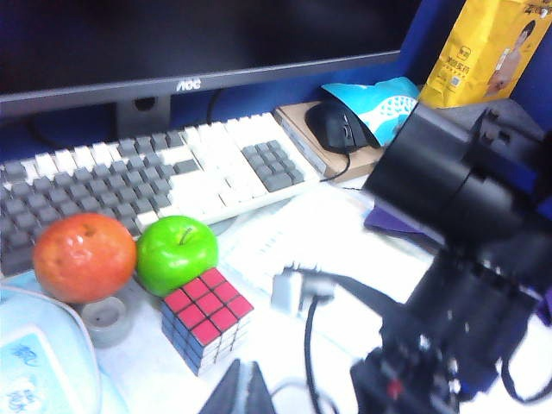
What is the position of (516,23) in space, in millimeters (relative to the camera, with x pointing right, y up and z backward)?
(350, 278, -590)

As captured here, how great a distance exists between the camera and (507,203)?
0.189 metres

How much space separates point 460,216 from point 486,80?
567mm

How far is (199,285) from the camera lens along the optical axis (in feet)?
1.146

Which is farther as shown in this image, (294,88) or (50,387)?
(294,88)

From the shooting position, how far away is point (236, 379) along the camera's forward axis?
0.287ft

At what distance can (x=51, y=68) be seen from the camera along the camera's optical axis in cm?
28.2

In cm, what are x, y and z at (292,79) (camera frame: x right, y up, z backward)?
(1.5, 20.2, -61.8)

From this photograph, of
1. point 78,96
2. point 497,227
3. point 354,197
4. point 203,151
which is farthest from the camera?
point 354,197

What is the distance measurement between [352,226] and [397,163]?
321 mm

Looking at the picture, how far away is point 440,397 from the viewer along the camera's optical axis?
0.628ft

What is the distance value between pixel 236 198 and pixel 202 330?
0.184m

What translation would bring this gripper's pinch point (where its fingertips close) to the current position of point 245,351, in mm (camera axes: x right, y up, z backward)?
(-27, -99, -280)

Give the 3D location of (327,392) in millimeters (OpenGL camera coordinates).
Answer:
(41, -171, -364)

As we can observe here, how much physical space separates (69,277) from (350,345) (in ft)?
0.874

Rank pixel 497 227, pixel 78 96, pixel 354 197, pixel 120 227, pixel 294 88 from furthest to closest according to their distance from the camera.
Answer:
pixel 294 88 → pixel 354 197 → pixel 120 227 → pixel 78 96 → pixel 497 227

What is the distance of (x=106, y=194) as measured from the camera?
41.3 centimetres

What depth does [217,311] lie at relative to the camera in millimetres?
337

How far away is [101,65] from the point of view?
0.989ft

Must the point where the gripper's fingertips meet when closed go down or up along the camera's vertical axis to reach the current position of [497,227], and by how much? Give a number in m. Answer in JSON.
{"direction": "up", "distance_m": 0.029}

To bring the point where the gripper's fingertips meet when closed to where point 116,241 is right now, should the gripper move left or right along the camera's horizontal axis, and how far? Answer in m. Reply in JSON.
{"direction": "left", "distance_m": 0.130}

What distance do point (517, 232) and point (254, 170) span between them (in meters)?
0.350

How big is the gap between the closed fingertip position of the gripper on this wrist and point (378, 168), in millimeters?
139

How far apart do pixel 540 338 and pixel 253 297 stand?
34.3 cm

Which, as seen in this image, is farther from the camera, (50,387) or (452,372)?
(50,387)

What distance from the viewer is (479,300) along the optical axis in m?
0.200

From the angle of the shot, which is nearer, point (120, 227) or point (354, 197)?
point (120, 227)
